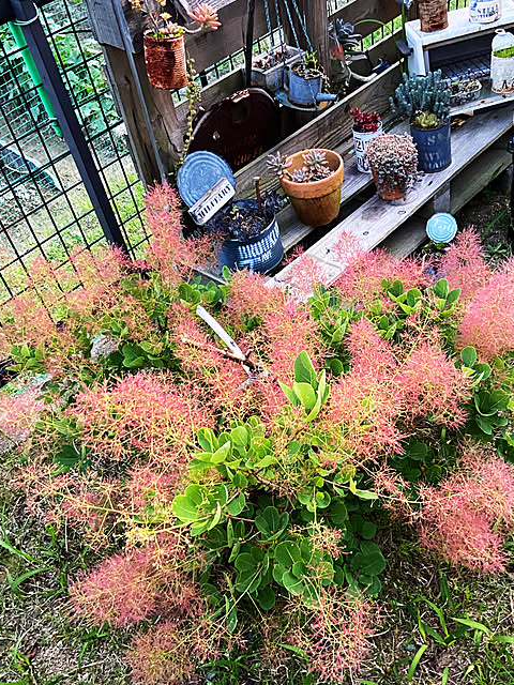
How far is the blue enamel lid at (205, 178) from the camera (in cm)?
286.5
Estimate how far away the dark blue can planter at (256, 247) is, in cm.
292.6
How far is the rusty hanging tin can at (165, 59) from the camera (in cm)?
250.2
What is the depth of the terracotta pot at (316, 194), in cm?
313.3
